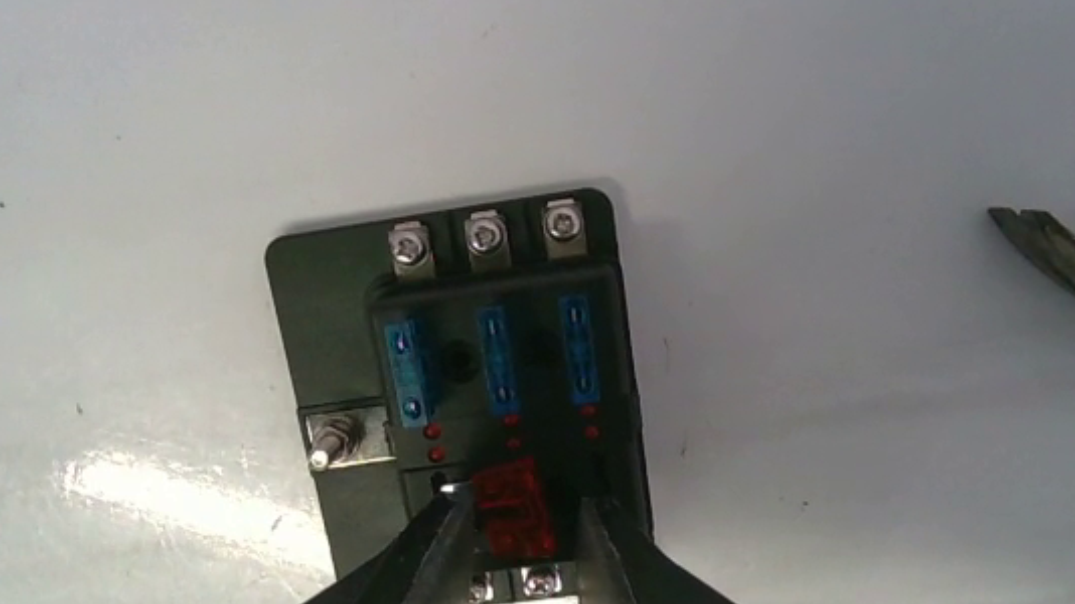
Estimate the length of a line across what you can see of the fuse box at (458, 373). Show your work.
True size ≈ 8.0 cm
Endpoints: (436, 209), (490, 600)
Size in pixels = √((490 − 436)² + (600 − 209)²) = 395 px
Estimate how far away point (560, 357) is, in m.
0.144
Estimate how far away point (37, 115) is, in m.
0.158
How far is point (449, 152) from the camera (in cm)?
15.6
